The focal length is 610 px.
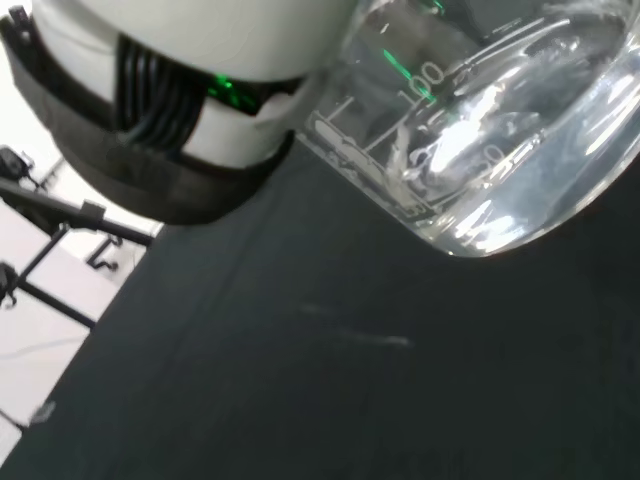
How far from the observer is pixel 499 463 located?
245 millimetres

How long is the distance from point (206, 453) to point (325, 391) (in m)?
0.097

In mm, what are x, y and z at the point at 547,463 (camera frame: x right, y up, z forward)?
(84, -84, 232)

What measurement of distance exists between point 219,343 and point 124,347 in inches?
6.87

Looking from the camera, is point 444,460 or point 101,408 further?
point 101,408

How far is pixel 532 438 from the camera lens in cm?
24.2

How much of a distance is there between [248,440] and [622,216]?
0.239 meters

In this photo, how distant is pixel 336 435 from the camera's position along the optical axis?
318 mm

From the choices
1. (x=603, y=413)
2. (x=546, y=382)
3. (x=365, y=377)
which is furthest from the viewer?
(x=365, y=377)

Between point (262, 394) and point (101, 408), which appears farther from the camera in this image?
point (101, 408)

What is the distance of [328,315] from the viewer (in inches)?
15.70

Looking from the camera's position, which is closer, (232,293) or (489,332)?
(489,332)

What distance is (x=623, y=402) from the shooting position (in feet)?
0.746

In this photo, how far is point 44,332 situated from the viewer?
2580mm

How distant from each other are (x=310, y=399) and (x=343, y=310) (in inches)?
2.52

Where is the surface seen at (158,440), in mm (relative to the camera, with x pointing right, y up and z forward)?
(-116, -142, 437)

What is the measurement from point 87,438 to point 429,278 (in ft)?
1.121

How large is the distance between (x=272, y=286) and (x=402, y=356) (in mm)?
179

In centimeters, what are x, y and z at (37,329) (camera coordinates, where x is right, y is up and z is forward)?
(-118.6, -36.9, 256.6)

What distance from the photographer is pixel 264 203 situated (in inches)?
24.50

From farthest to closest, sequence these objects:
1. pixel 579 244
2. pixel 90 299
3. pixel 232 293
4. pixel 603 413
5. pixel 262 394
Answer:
pixel 90 299 → pixel 232 293 → pixel 262 394 → pixel 579 244 → pixel 603 413

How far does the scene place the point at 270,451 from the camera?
34.5 centimetres

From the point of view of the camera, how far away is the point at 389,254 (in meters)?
0.400
